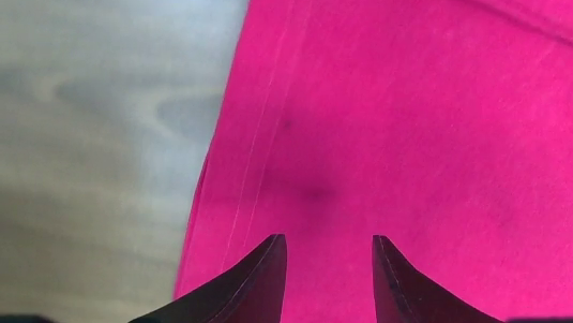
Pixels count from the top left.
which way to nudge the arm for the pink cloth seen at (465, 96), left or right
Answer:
right
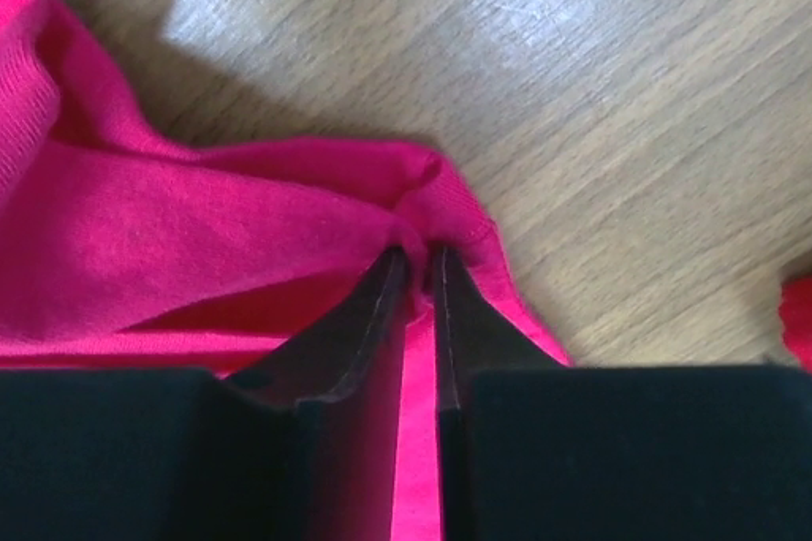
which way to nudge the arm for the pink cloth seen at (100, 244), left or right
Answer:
left
